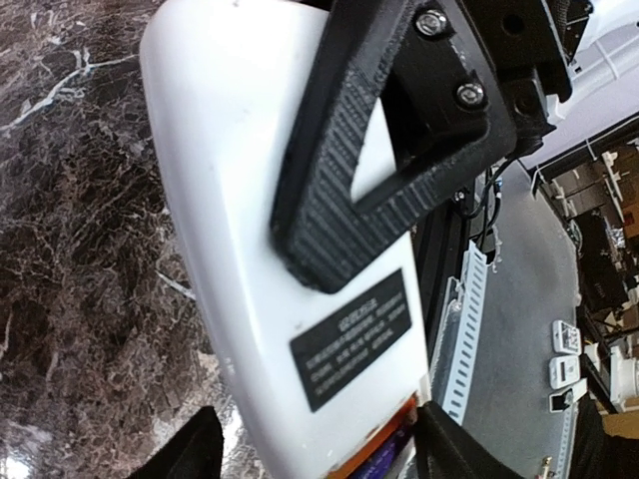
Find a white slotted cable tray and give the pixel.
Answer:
[464, 330]

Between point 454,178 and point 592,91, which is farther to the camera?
point 592,91

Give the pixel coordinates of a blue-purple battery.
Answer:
(388, 464)

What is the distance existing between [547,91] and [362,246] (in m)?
0.084

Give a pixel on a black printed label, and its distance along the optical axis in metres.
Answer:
[349,340], 0.067 metres

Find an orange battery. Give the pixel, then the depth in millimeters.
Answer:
[371,450], 75 millimeters

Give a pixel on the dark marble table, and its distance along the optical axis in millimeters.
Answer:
[81,250], 173 millimeters

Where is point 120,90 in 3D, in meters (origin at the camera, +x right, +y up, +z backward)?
(-0.146, 0.115, -0.217)

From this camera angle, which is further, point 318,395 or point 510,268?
point 510,268

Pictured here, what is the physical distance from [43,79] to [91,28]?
72 mm

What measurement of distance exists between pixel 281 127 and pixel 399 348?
5.8cm

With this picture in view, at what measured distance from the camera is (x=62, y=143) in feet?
0.600

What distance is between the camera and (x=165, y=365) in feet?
0.591

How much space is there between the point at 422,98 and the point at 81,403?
0.212 m

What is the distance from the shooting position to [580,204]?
3303 millimetres

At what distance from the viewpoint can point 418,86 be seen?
3.07 inches

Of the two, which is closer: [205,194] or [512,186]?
[205,194]

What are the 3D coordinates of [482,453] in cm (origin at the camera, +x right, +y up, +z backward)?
(3.9, -4.8, -6.1)

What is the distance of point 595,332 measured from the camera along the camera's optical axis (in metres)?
0.567

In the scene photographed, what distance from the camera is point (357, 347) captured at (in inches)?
2.72

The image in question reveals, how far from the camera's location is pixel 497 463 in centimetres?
5.6

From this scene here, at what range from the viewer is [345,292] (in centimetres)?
6.6

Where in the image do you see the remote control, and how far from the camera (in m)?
(231, 200), 0.050 m
